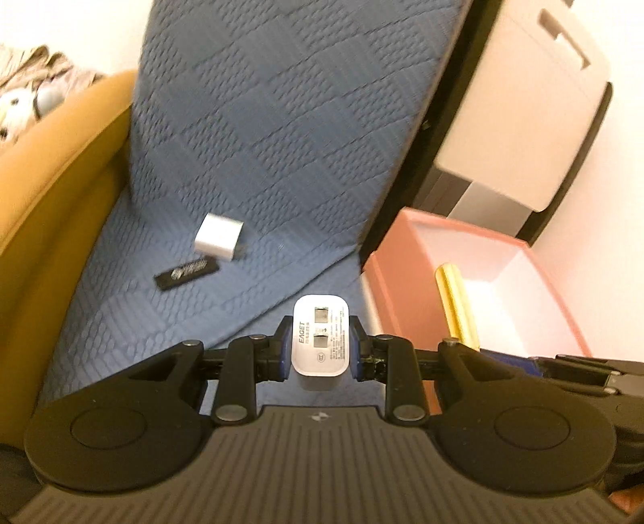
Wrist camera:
1. is the surface at column 184, row 302 nearer to camera compared to the smooth white plastic charger block near column 321, row 343
Answer yes or no.
No.
2. Estimate depth: the blue quilted cloth cover near column 258, row 161. Reply in plain English.
In this image, the depth of the blue quilted cloth cover near column 258, row 161 is roughly 36.1 centimeters.
3. From where the camera sits, does the surface at column 326, row 512 lie nearer than the surface at column 461, row 225? Answer yes or no.
Yes.
4. Distance of the surface at column 448, row 233 from the lens? Reply in plain English.
From the lens, the surface at column 448, row 233 is about 42.4 centimeters away.
5. How far into the scene is the surface at column 434, row 326, counting from the camera? Reply in plain English.
Seen from the camera, the surface at column 434, row 326 lies at a depth of 29.2 centimeters.
6. Depth comparison between the surface at column 197, row 24 and the surface at column 256, row 230: which is farther? Reply in plain English.
When the surface at column 197, row 24 and the surface at column 256, row 230 are compared by camera distance, the farther is the surface at column 256, row 230.
7. distance from the surface at column 197, row 24 to the blue quilted cloth cover near column 258, row 161? Reply in plain English.
distance from the surface at column 197, row 24 to the blue quilted cloth cover near column 258, row 161 is roughly 19.3 centimeters
8. Measure the straight-line distance from the surface at column 326, row 512 to the surface at column 256, row 230. Reply in plain English.
Between the surface at column 326, row 512 and the surface at column 256, row 230, the distance is 40.2 centimeters.
